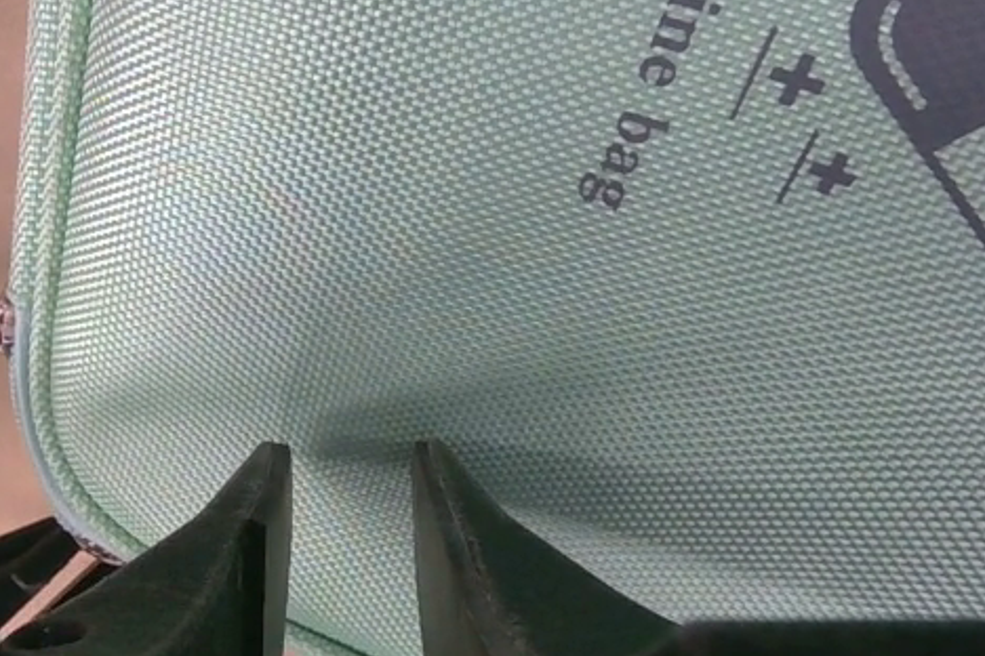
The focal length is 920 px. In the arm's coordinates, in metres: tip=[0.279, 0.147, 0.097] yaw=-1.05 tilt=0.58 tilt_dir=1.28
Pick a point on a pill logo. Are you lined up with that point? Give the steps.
Pill logo: pixel (967, 53)
Where the gripper would land: (352, 457)
Offset right in the image ≈ 0.070 m
Offset up in the image ≈ 0.068 m
Image right, in the arm's axes = (cos(yaw), sin(yaw)) = (cos(-1.05), sin(-1.05)) = (0.498, -0.867)
Image up, in the arm's axes = (-sin(yaw), cos(yaw)) = (0.867, 0.498)
Move = offset right × image right + offset up × image up = 0.070 × (0.498, -0.867) + 0.068 × (0.867, 0.498) = (0.094, -0.027) m
New position = tip + move = (0.279, 0.147) + (0.094, -0.027) = (0.373, 0.120) m
Distance to move = √(0.094² + (-0.027)²) = 0.098 m
Lined up (within 0.02 m)? 0.098 ≥ 0.02, so no
